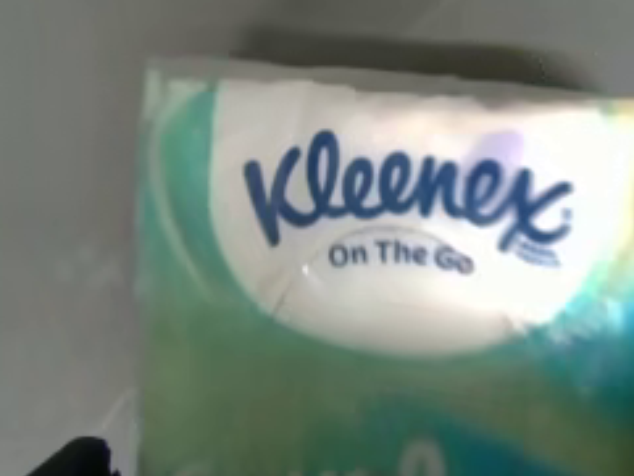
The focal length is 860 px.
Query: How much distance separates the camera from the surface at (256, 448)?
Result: around 77 millimetres
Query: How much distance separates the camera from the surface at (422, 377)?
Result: around 73 millimetres
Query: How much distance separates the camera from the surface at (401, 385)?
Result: around 73 millimetres
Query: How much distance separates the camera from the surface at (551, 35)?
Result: around 100 millimetres
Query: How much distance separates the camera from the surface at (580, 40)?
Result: around 100 millimetres
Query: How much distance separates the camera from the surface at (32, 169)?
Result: around 111 millimetres
